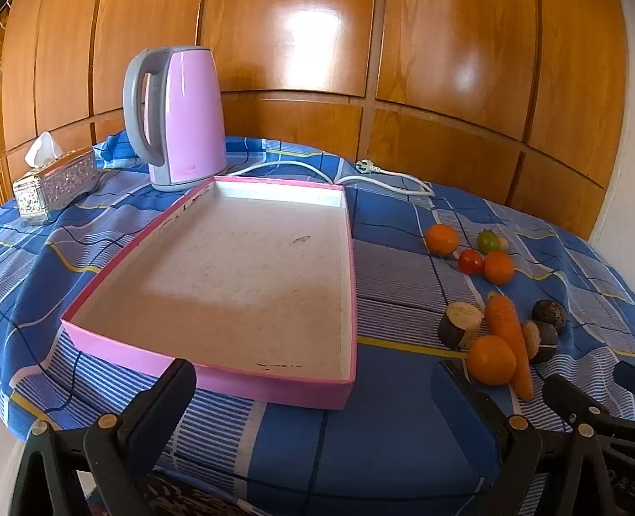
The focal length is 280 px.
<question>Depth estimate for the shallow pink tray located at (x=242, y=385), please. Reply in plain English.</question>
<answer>Relative to the camera, the shallow pink tray located at (x=242, y=385) sits at a depth of 12.8cm.</answer>
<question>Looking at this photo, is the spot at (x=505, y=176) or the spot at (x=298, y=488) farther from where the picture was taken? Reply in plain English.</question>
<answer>Of the two, the spot at (x=505, y=176) and the spot at (x=298, y=488), the farther is the spot at (x=505, y=176).</answer>
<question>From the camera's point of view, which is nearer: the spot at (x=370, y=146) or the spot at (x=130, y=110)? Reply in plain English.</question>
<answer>Depth-wise, of the spot at (x=370, y=146) and the spot at (x=130, y=110), the nearer is the spot at (x=130, y=110).</answer>
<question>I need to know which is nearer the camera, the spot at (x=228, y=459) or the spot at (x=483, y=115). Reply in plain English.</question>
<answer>Of the spot at (x=228, y=459) and the spot at (x=483, y=115), the lower depth value goes to the spot at (x=228, y=459).</answer>
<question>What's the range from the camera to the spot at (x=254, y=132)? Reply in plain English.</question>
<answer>From the lens, the spot at (x=254, y=132) is about 57.3cm away.</answer>
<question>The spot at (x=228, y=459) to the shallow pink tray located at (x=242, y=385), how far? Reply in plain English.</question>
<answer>The direct distance between the spot at (x=228, y=459) and the shallow pink tray located at (x=242, y=385) works out to 4.1cm.</answer>
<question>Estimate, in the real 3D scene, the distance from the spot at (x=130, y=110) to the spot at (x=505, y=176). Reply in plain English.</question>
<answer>A string stretched from the spot at (x=130, y=110) to the spot at (x=505, y=176) would measure 74.8cm.</answer>
